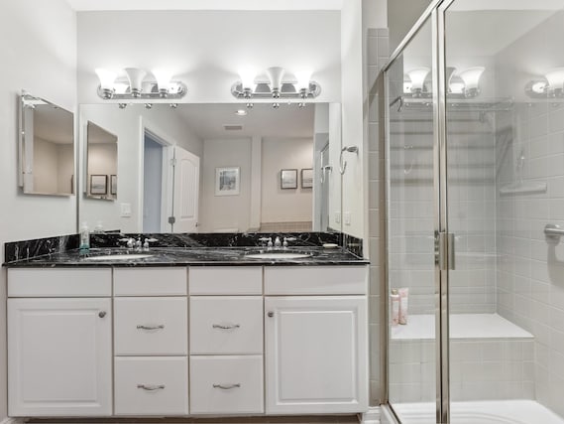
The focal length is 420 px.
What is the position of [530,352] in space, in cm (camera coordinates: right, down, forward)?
(81, 45, 137)

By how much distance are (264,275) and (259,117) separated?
45.5 inches

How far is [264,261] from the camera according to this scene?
6.61 feet

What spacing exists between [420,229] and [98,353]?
1581 millimetres

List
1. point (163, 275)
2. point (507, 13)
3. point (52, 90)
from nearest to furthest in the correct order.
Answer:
point (507, 13)
point (163, 275)
point (52, 90)

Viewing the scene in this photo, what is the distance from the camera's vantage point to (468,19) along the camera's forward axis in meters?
1.45

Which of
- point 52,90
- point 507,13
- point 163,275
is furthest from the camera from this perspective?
point 52,90

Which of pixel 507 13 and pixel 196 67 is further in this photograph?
pixel 196 67

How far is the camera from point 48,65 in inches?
91.5

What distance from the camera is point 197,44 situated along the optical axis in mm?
2694

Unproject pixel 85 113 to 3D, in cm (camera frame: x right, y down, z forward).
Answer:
(-126, -63, 266)

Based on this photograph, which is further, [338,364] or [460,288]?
[338,364]

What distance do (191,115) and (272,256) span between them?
3.52 ft

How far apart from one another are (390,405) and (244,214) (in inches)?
54.8

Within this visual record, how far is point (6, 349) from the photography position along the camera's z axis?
1.95 meters

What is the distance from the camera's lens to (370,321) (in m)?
2.07

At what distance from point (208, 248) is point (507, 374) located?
178 centimetres

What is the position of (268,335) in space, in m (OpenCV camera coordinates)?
(-0.07, 0.59, 2.00)

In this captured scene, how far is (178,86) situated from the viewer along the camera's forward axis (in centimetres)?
268

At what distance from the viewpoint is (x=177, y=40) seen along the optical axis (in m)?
2.68

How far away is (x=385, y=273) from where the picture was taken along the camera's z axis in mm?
2064

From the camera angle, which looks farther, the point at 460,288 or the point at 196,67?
the point at 196,67

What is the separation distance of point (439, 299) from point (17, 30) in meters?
2.30
